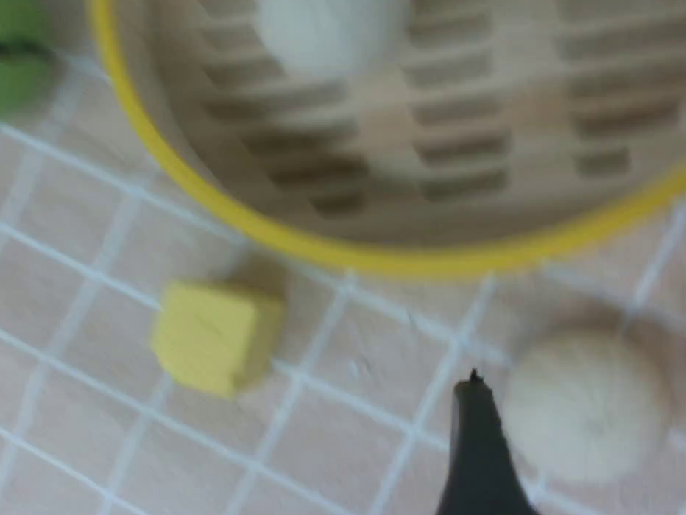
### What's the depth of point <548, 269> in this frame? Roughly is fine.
Approx. 25 cm.

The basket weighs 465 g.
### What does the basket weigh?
The basket weighs 465 g.

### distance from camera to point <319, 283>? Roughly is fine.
Approx. 26 cm.

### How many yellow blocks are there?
Just one

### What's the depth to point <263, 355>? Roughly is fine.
Approx. 25 cm.

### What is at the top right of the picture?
It is a slotted basket with a yellow rim.

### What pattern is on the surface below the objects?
It has a grid of pale lines, like tiles.

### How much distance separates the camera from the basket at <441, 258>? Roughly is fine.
Approx. 19 cm.

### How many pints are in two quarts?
Four pints

